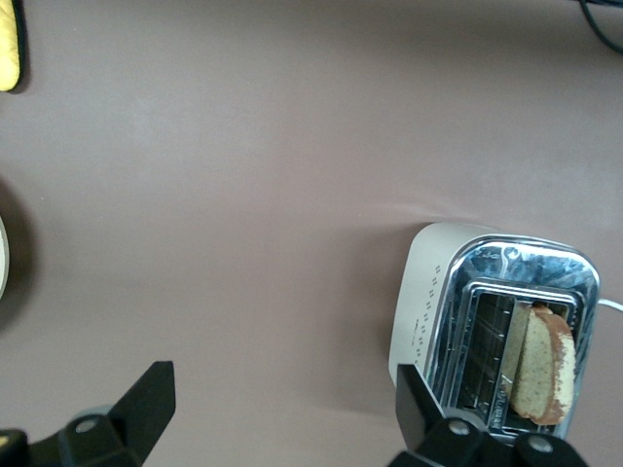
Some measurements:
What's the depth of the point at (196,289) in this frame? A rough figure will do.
21in

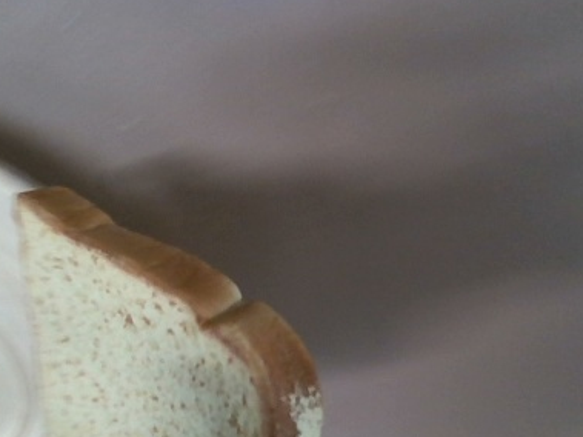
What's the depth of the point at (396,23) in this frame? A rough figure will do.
10in

